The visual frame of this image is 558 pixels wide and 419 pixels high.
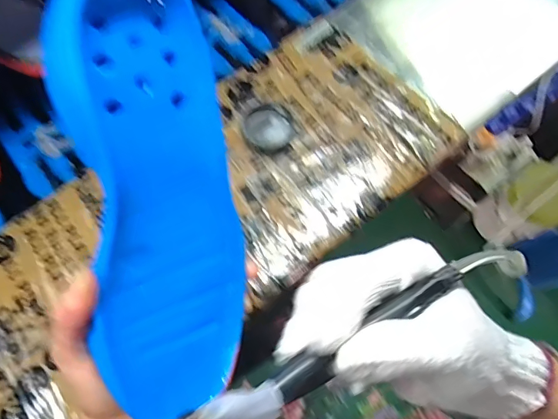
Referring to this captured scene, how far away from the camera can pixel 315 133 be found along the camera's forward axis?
509 mm

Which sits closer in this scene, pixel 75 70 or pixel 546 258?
pixel 75 70

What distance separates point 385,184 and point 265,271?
16.9 cm

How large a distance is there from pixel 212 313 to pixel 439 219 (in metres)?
0.499

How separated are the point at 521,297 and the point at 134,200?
1.135 metres

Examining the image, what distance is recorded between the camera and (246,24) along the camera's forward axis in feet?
1.995

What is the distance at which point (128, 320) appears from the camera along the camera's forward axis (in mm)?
236

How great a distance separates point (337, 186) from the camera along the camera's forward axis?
1.598 ft

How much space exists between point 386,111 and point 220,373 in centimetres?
37.0

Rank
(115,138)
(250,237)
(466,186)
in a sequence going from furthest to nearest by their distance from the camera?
(466,186) → (250,237) → (115,138)

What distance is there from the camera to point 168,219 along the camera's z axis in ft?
0.814

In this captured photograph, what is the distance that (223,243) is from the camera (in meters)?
0.271

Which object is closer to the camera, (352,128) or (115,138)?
(115,138)

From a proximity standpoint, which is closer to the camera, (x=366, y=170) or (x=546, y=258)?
(x=366, y=170)

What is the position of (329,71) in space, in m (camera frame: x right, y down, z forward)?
(0.062, -0.173, 0.538)

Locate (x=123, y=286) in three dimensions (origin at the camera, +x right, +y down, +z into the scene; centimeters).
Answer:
(-8.6, 4.2, 23.3)

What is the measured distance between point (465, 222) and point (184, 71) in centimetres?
53.0

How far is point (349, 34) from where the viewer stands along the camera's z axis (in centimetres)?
56.1

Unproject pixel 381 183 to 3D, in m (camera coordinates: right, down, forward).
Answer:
(0.114, -0.029, 0.488)

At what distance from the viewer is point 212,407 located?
7.19 inches

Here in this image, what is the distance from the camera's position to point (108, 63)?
21.4 cm

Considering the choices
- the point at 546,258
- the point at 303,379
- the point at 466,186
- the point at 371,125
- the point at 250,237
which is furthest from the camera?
the point at 546,258

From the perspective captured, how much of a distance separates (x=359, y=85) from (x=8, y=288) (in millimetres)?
463
